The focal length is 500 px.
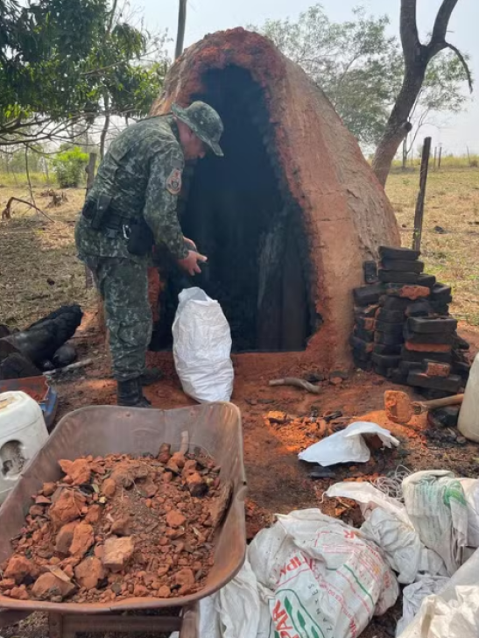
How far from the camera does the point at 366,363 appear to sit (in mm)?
4117

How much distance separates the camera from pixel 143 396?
3.63 meters

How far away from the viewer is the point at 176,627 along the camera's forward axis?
62.1 inches

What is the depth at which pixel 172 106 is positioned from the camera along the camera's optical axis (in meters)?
3.22

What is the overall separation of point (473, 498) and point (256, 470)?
3.96 feet

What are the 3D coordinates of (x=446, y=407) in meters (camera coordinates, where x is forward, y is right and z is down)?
(3.39, 1.41, 0.60)

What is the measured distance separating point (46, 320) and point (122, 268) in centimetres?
145

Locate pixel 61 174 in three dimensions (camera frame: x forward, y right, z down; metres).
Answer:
(18.52, -6.66, -5.40)

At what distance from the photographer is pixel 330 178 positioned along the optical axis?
4.29 m

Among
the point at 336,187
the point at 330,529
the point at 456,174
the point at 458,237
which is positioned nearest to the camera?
the point at 330,529

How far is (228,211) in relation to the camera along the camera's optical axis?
211 inches

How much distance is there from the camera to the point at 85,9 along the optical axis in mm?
5906

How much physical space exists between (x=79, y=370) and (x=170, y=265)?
123 cm

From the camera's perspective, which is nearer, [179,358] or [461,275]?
[179,358]

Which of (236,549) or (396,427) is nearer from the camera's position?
(236,549)

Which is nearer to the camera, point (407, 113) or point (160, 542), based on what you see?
point (160, 542)

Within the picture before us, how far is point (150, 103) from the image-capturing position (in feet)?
26.2

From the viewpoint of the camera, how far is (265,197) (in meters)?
5.18

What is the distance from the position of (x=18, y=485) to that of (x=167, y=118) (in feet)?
8.03

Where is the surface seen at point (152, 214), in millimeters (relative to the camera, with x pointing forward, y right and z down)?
(3047, -534, -645)

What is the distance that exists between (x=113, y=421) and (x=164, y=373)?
5.97 ft

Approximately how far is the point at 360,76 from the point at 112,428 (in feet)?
62.0

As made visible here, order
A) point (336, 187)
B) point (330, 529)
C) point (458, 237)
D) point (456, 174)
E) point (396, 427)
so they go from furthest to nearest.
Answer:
point (456, 174), point (458, 237), point (336, 187), point (396, 427), point (330, 529)
